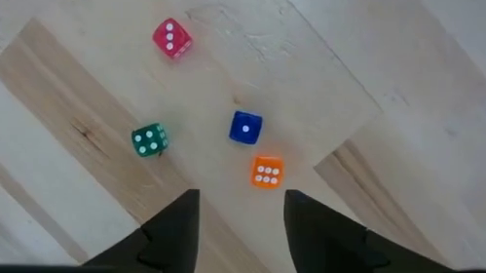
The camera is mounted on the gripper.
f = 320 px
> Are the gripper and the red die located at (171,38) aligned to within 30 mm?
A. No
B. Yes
A.
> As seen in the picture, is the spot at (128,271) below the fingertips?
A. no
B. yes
B.
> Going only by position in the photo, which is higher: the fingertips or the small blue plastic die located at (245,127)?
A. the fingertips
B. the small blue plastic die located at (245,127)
B.
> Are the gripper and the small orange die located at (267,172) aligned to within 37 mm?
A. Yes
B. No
A.
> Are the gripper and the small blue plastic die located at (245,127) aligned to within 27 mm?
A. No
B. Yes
B.
